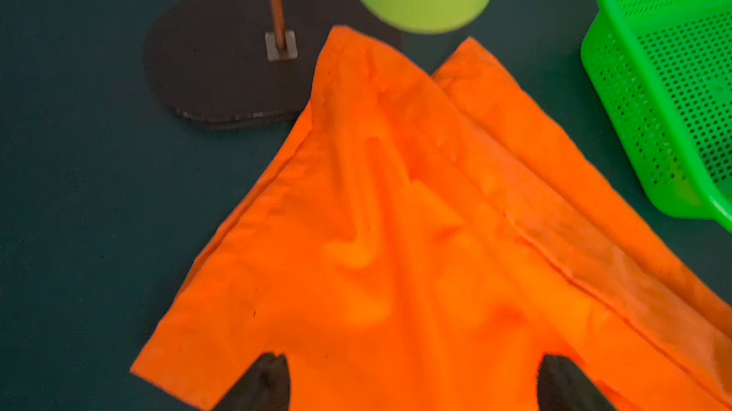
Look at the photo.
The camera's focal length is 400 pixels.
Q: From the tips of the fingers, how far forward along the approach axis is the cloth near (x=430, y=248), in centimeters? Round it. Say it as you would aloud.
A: Twenty centimetres.
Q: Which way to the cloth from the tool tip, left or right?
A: Right.
